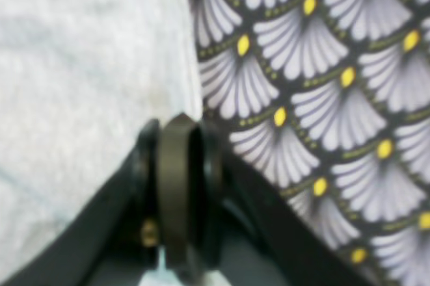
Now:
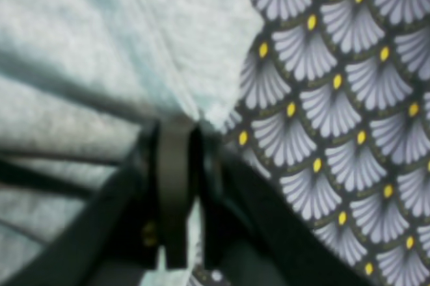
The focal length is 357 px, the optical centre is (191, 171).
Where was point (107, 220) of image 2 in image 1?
on the gripper
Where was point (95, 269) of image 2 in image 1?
on the gripper
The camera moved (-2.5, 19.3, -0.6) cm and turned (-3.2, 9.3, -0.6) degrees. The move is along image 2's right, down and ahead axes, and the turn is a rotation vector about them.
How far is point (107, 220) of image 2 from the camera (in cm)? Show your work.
Same point in image 1: it moves with the camera, so can't triangulate
Estimated depth ≈ 7.5 cm
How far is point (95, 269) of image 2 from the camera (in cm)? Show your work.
Same point in image 1: it moves with the camera, so can't triangulate
Estimated depth ≈ 6.4 cm
